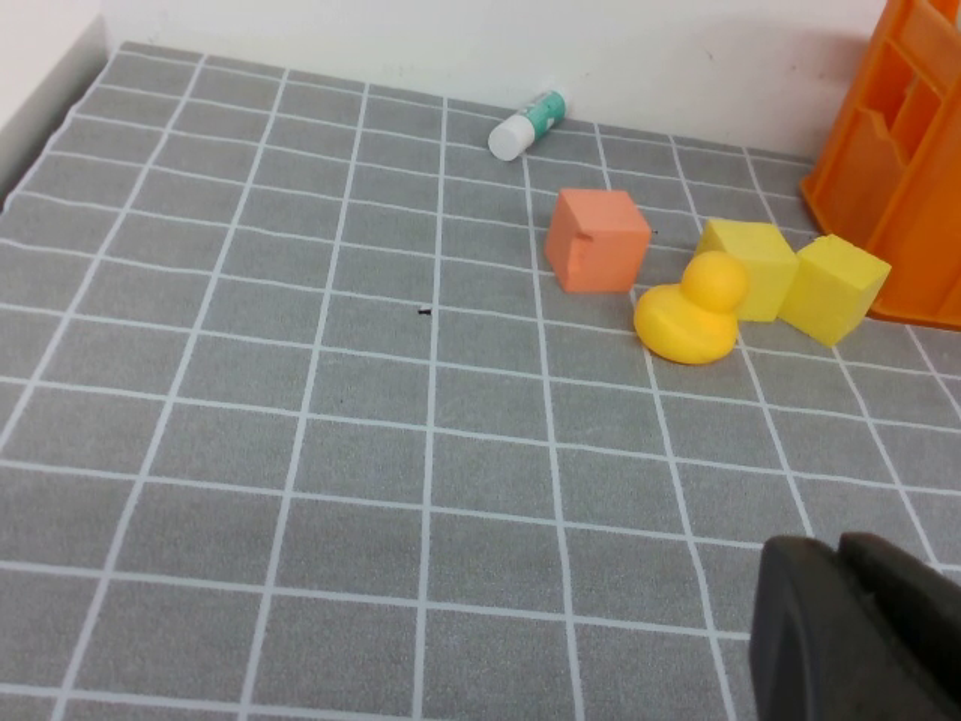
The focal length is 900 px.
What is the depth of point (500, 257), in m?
0.47
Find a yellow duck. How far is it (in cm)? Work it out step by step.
Pixel: (685, 322)
Edge pixels: (677, 360), (702, 252)
Apparent span = sqrt((702 - 677)^2 + (360 - 252)^2) = 111 px
Physical span: about 5.4 cm
Distance from the camera = focal length * physical span / apparent span = 900 * 5.4 / 111 = 43.8 cm
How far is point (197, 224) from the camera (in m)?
0.44
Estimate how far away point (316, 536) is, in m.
0.32
